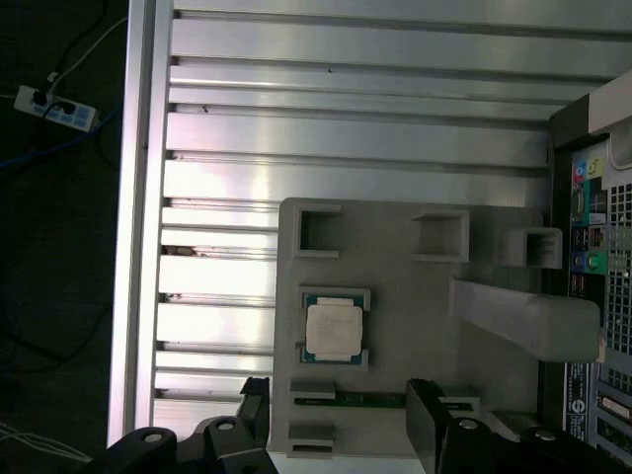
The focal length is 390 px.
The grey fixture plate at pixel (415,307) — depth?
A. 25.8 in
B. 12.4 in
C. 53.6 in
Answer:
B.
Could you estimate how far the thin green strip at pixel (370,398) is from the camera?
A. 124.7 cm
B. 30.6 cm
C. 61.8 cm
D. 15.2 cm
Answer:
B.
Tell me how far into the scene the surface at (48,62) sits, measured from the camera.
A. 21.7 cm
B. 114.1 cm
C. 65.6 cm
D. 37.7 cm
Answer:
B.
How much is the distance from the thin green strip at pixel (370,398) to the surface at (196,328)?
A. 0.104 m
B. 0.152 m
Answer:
B.
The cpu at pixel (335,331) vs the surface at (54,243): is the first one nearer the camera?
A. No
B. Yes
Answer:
B.
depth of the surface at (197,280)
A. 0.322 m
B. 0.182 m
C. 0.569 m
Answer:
A.
